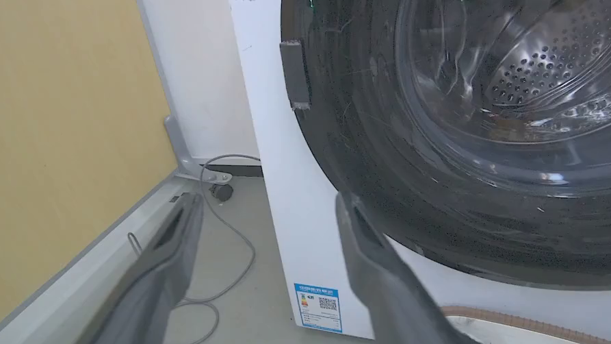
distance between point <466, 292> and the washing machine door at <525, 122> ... 22.1 centimeters
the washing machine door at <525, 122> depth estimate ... 36.4 centimeters
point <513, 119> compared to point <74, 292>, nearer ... point <513, 119>
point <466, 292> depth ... 44.1 centimeters
